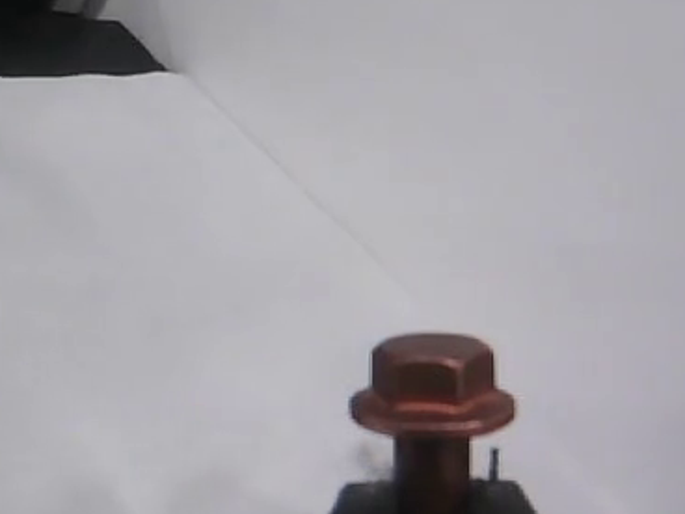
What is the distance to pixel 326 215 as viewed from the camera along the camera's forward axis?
753mm

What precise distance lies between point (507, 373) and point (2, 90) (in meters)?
0.399

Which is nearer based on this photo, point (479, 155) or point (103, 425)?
point (103, 425)

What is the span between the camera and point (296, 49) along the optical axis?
2.375ft

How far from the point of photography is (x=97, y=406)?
453 mm

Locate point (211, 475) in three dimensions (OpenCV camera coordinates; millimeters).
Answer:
(-65, 110, 465)

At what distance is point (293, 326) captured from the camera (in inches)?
23.94

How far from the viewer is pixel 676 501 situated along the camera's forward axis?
652 millimetres

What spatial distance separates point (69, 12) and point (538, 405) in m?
0.484

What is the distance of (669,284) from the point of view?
62.3 cm

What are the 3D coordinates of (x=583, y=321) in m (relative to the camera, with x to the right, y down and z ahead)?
(0.176, 0.047, 0.658)

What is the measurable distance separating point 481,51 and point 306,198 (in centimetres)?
19.3

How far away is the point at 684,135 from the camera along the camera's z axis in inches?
23.53

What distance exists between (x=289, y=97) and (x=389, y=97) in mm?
88

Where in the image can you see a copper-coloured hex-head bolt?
(432,446)

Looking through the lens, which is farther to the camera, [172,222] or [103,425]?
[172,222]

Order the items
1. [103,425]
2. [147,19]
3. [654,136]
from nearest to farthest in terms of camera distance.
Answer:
1. [103,425]
2. [654,136]
3. [147,19]

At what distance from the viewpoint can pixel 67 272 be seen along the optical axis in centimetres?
51.2
